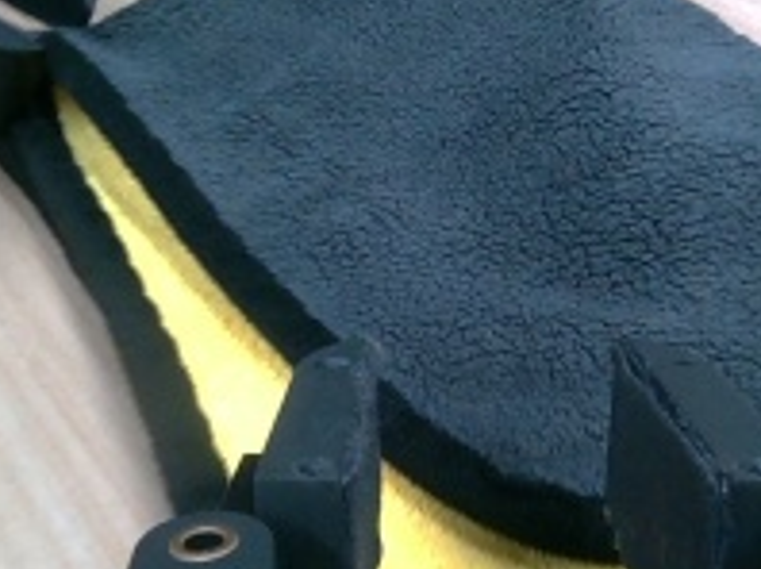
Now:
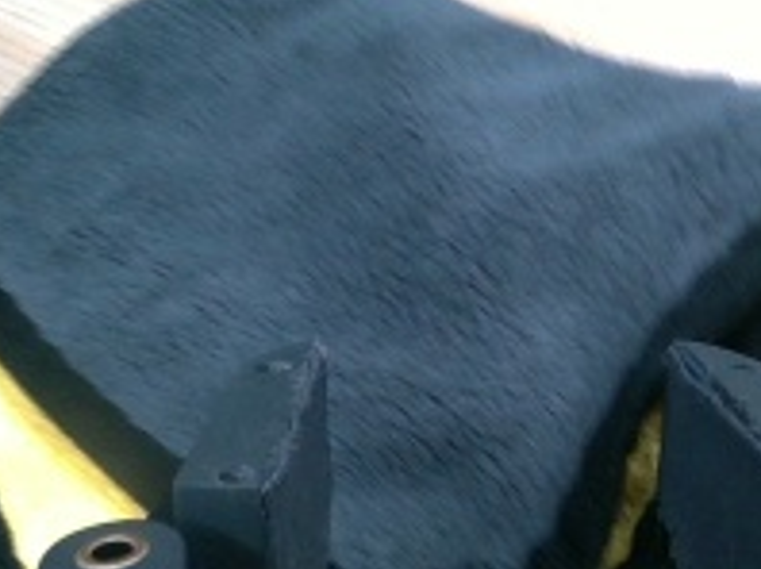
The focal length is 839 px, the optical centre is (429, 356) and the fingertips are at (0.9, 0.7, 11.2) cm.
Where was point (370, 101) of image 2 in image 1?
[556, 48]
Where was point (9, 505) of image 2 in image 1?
[191, 359]
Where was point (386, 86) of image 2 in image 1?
[572, 37]
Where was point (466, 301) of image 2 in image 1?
[636, 253]
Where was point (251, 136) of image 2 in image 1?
[429, 57]
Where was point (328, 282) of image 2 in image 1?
[501, 213]
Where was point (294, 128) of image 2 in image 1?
[473, 58]
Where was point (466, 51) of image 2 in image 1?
[650, 19]
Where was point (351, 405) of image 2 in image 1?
[512, 328]
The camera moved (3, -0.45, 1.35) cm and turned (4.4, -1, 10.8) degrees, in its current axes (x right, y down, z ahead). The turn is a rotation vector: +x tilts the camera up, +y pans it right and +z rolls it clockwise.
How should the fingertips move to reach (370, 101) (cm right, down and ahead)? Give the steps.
Same point in image 1: (556, 48)
Lens distortion: small
With the camera's turn undone = (556, 48) rotated by (-4.4, 1, -10.8) degrees = (515, 99)
Parallax in x = 515 - 370 = 145 px
Pixels from centre = 515 - 429 = 86 px
Depth = (focal length × move right - pixels from centre × move ahead) / parallax = (839 × 3 - 86 × 1.35) / 145 = (2517 - 116.1) / 145 = 2400.9 / 145 = 16.6 cm
Right of the camera = (x - centre x) × depth / focal length = (370 - 429) × 16.6 / 839 = -1.2 cm
Down from the camera = (y - centre y) × depth / focal length = (101 - 356) × 16.6 / 839 = -5.0 cm
Offset = (right, down, depth) - fingertips = (-1.2, -5.0, 16.6) - (0.9, 0.7, 11.2) = (-2.1, -5.7, 5.4) cm
Would the fingertips close on that exact spot? no
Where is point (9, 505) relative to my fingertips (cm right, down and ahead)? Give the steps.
Same point in image 1: (191, 359)
Lens distortion: small
With the camera's turn undone = (191, 359) rotated by (-4.4, 1, -10.8) degrees = (216, 466)
Parallax in x = 216 - 9 = 207 px
Pixels from centre = 216 - 429 = -213 px
Depth = (focal length × move right - pixels from centre × move ahead) / parallax = (839 × 3 - (-213) × 1.35) / 207 = (2517 - (-287.55)) / 207 = 2804.55 / 207 = 13.5 cm
Right of the camera = (x - centre x) × depth / focal length = (9 - 429) × 13.5 / 839 = -6.8 cm
Down from the camera = (y - centre y) × depth / focal length = (505 - 356) × 13.5 / 839 = 2.4 cm
Offset = (right, down, depth) - fingertips = (-6.8, 2.4, 13.5) - (0.9, 0.7, 11.2) = (-7.7, 1.7, 2.3) cm
Would the fingertips close on that exact spot? no
